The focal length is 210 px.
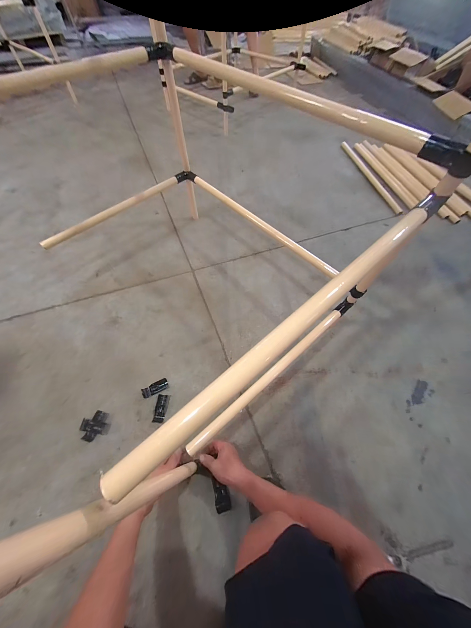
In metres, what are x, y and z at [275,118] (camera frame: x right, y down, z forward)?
(0.348, -1.720, 1.875)

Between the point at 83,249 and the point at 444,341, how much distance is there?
1531 mm

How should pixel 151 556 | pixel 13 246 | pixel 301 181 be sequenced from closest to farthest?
pixel 151 556 < pixel 13 246 < pixel 301 181

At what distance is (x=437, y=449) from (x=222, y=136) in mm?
2148

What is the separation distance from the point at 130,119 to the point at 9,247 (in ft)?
5.274

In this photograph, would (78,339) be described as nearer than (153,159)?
Yes

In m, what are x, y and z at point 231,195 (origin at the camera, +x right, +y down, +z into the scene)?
(-0.023, -0.716, 1.289)

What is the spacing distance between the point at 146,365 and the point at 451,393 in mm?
1027

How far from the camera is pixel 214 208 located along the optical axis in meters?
1.179

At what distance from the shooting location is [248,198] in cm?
126.9

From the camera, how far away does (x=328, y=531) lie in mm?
365

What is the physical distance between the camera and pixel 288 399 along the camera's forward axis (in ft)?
2.267

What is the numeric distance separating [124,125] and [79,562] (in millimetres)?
2562

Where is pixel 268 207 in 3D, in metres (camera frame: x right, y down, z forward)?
(0.186, -0.603, 1.209)

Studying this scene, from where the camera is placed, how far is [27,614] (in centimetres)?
49.3

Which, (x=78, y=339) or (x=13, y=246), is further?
(x=13, y=246)

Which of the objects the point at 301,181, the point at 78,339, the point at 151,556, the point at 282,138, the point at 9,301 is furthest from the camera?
the point at 282,138

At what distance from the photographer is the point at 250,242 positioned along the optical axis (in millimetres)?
1041

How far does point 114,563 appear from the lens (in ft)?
1.142

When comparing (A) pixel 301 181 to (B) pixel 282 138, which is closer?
(A) pixel 301 181

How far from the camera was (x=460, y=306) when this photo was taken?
3.019 feet

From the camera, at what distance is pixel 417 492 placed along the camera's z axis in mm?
595

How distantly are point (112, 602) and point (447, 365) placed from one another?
106.2cm
